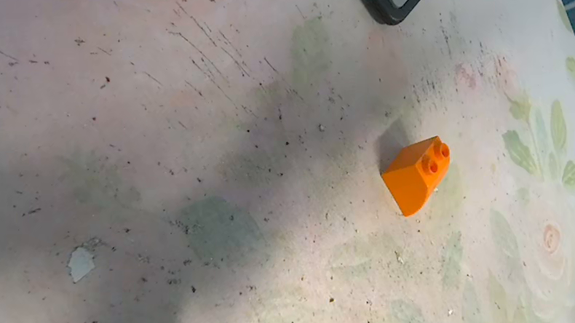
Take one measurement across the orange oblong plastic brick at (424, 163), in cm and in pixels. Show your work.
Real span ~ 4.3 cm
Edge pixels: (394, 199), (443, 143)
Span in the image = sqrt((443 - 394)**2 + (199 - 143)**2) = 74 px
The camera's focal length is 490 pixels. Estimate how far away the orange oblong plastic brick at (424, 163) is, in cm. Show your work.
Distance = focal length * real span / span in the image = 490 * 4.3 / 74 = 28.5 cm
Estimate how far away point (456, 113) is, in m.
0.365
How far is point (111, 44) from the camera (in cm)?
21.3
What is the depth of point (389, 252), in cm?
29.8
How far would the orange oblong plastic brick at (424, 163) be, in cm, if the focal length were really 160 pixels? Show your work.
Distance = focal length * real span / span in the image = 160 * 4.3 / 74 = 9.3 cm
